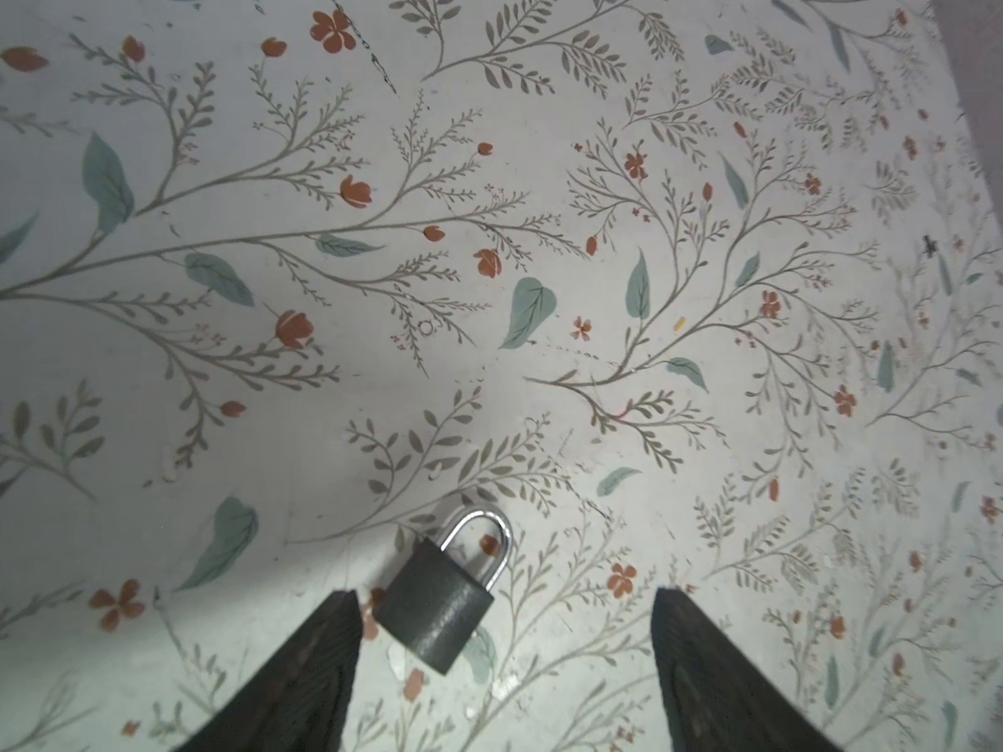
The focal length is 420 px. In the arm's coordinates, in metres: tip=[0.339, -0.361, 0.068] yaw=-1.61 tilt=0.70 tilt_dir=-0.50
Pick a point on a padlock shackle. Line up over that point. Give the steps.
Padlock shackle: at (477, 510)
Spot straight below the gripper: (447, 554)
Offset right in the image ≈ 0.013 m
Offset up in the image ≈ 0.013 m
Image right, in the arm's axes = (cos(yaw), sin(yaw)) = (cos(-1.61), sin(-1.61)) = (-0.039, -0.999)
Image up, in the arm's axes = (-sin(yaw), cos(yaw)) = (0.999, -0.039)
Move = offset right × image right + offset up × image up = 0.013 × (-0.039, -0.999) + 0.013 × (0.999, -0.039) = (0.012, -0.013) m
Target = tip + move = (0.339, -0.361) + (0.012, -0.013) = (0.351, -0.374) m
Distance to move = √(0.012² + (-0.013)²) = 0.018 m
Lined up before moving (within 0.02 m)? 0.018 < 0.02, so yes
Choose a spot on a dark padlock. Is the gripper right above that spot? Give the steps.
Dark padlock: at (435, 604)
Spot straight below the gripper: (447, 554)
Offset right in the image ≈ -0.003 m
Offset up in the image ≈ -0.014 m
Image right, in the arm's axes = (cos(yaw), sin(yaw)) = (cos(-1.61), sin(-1.61)) = (-0.039, -0.999)
Image up, in the arm's axes = (-sin(yaw), cos(yaw)) = (0.999, -0.039)
Move = offset right × image right + offset up × image up = -0.003 × (-0.039, -0.999) + (-0.014) × (0.999, -0.039) = (-0.014, 0.004) m
Target = tip + move = (0.339, -0.361) + (-0.014, 0.004) = (0.325, -0.357) m
Distance to move = √((-0.014)² + 0.004²) = 0.015 m
Lined up (within 0.02 m)? 0.015 < 0.02, so yes
